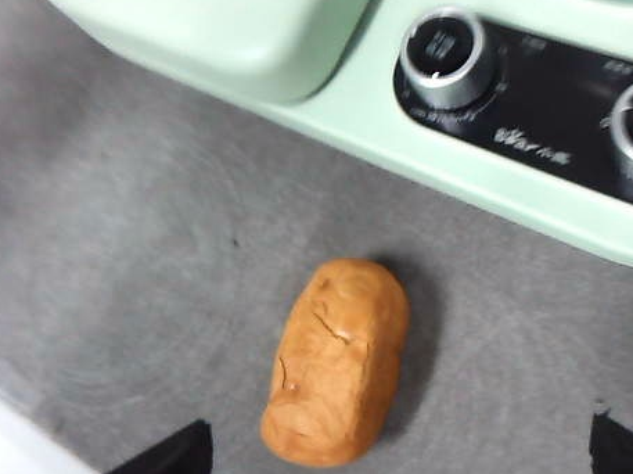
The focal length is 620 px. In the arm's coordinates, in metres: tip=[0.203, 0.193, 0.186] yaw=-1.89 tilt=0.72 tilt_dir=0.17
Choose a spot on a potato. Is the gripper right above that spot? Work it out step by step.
Potato: pixel (338, 367)
Spot straight below the gripper: (542, 446)
Offset right in the picture: about -0.073 m
Offset up in the picture: about 0.031 m
Picture right, in the arm's axes = (cos(yaw), sin(yaw)) = (cos(-1.89), sin(-1.89)) = (-0.314, -0.949)
Picture up, in the arm's axes = (-sin(yaw), cos(yaw)) = (0.949, -0.314)
Move = offset right * picture right + offset up * picture up = -0.073 * (-0.314, -0.949) + 0.031 * (0.949, -0.314) = (0.052, 0.060) m
Goal = tip + move = (0.203, 0.193) + (0.052, 0.060) = (0.255, 0.253) m
Length of the move = sqrt(0.052^2 + 0.060^2) = 0.079 m
Lined up (within 0.02 m)? 0.079 >= 0.02, so no
